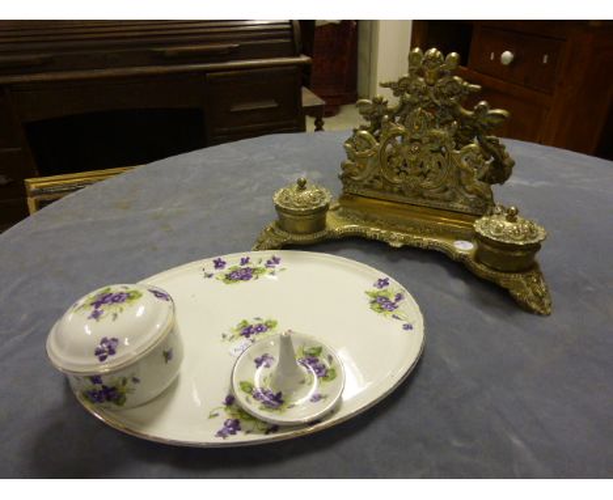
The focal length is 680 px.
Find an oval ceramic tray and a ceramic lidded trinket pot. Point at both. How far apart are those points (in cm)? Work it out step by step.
Oval ceramic tray: pixel (263, 313), depth ≈ 58.8 cm
Ceramic lidded trinket pot: pixel (118, 346), depth ≈ 46.5 cm
Offset in the image plane ≈ 9.3 cm
Depth offset = 58.8 - 46.5 = 12.3 cm
Total distance = √(offset in the image plane² + depth offset²) = √(9.3² + 12.3²) = 15.4 cm
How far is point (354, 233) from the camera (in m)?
0.692
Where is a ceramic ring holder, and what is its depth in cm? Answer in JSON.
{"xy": [288, 380], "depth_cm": 50.1}
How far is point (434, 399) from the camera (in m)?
0.505
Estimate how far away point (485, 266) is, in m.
0.621
